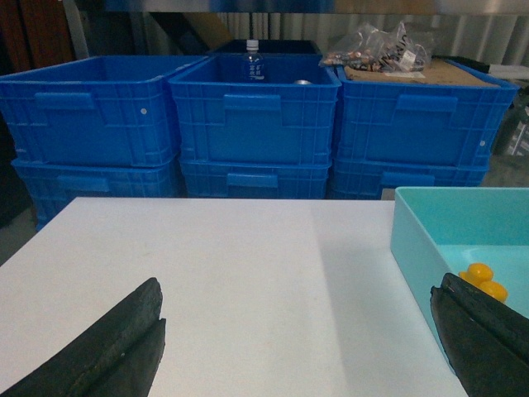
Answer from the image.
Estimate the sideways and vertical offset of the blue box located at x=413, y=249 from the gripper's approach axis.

170 mm to the right; 190 mm down.

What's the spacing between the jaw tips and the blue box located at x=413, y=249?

364 mm.

